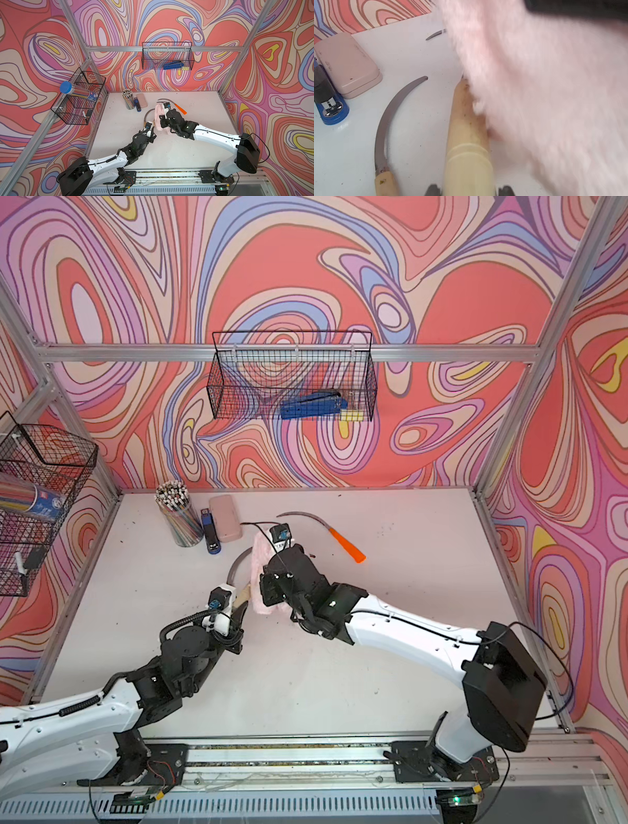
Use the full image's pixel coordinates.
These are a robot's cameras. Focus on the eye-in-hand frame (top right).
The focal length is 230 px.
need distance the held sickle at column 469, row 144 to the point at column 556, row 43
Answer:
That's roughly 0.056 m.
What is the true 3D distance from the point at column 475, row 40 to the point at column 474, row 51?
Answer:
Best guess: 0.005 m.
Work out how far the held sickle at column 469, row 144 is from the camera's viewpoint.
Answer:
0.109 m or so.
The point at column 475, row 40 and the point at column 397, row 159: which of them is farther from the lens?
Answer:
The point at column 397, row 159, it's more distant.
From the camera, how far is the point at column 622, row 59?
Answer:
Close to 0.081 m.
